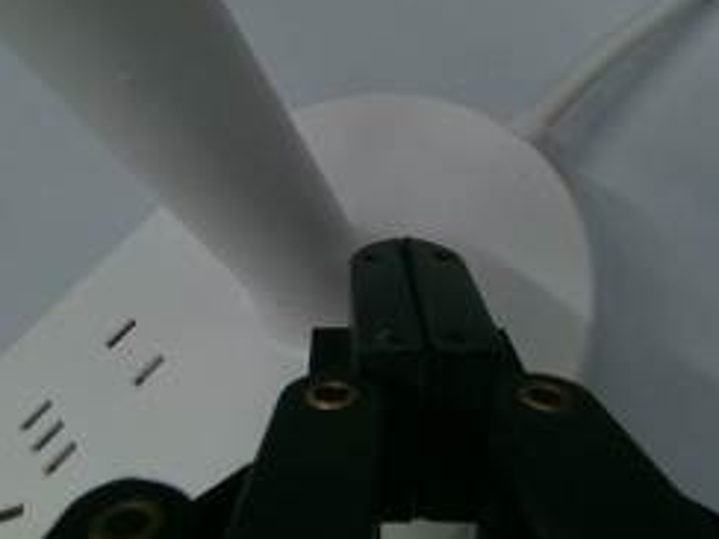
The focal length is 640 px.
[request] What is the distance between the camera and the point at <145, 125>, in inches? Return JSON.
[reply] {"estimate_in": 3}
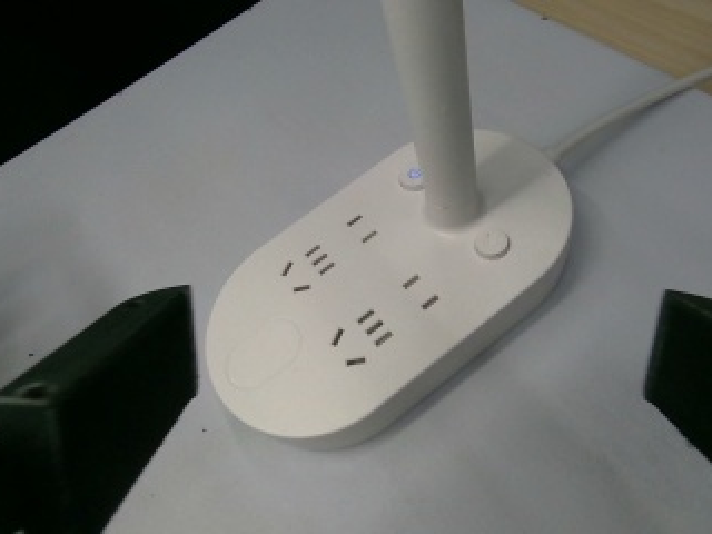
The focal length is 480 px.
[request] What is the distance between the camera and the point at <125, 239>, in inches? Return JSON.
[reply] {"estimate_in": 12}
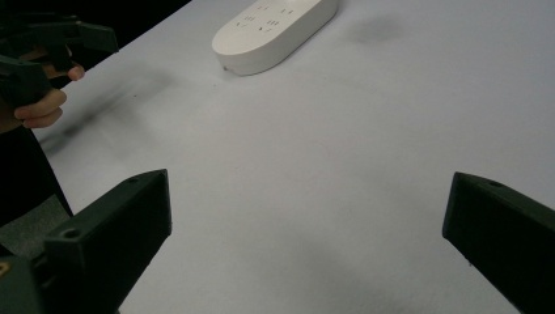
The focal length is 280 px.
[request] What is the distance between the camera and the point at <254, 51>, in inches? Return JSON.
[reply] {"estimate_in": 12}
